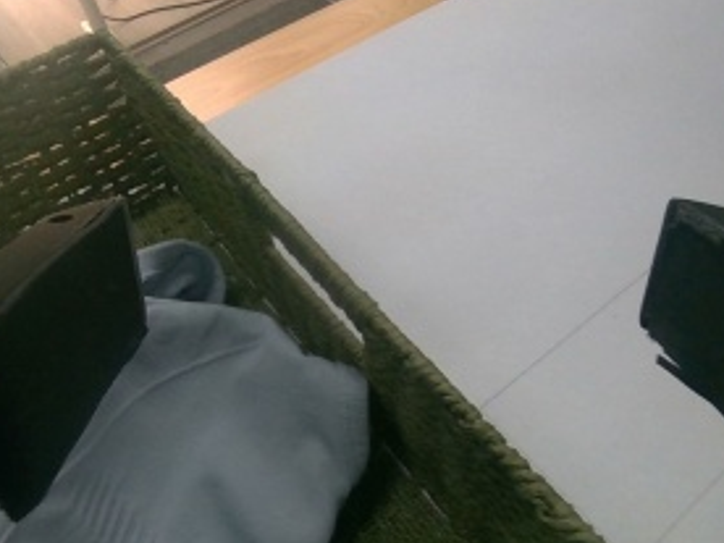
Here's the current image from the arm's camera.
How far is the surface at 22,190 to the pale blue cloth at 205,476 (centimeters)? -> Roughly 21.2 centimetres.
How far is the surface at 436,27 to the surface at 504,457 (centimeters)? -> Roughly 43.0 centimetres.
How far is the surface at 434,510 to the surface at 683,22 (centimeters)? -> Roughly 44.8 centimetres.
